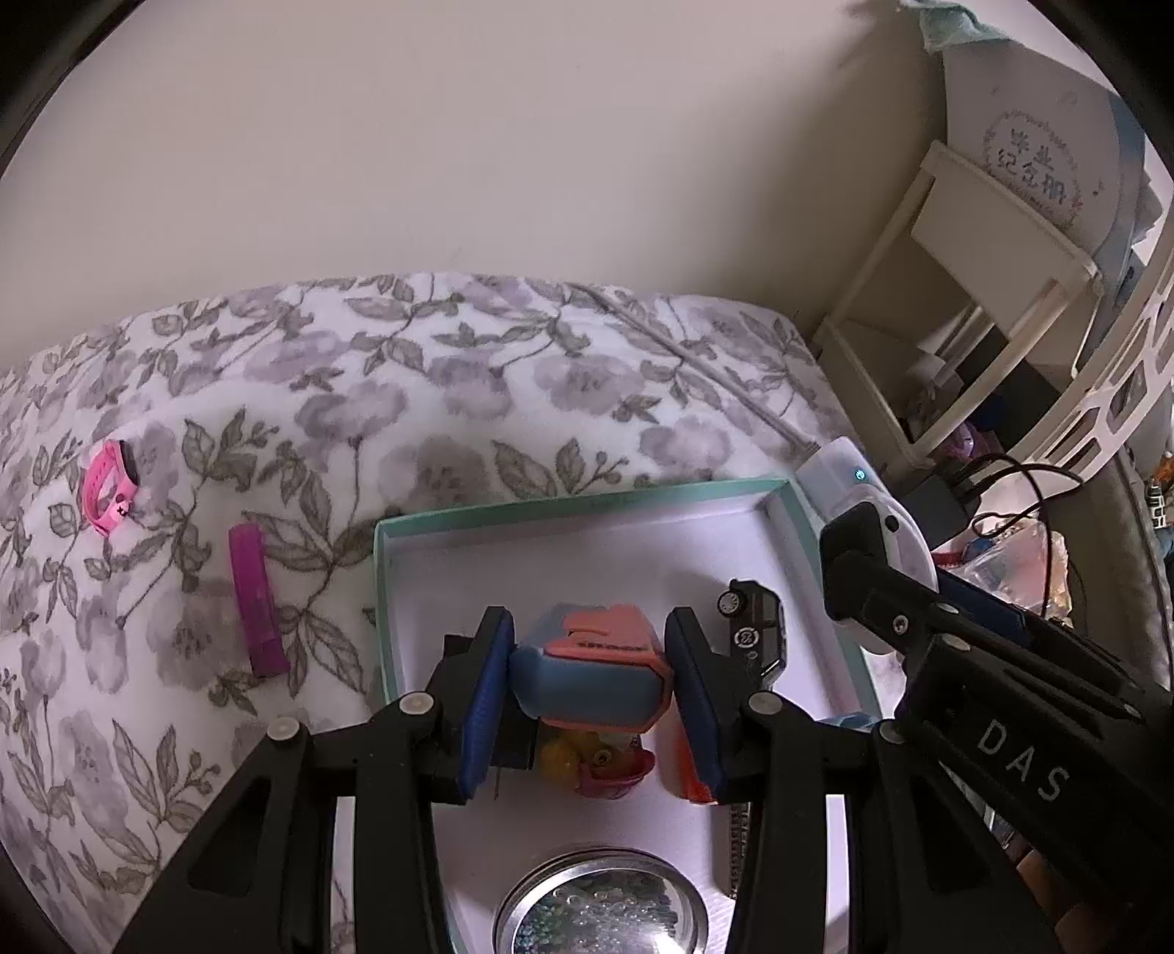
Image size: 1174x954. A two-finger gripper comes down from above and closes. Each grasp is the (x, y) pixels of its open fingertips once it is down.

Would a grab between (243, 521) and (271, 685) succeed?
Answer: Yes

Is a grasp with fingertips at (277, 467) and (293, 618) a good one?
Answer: No

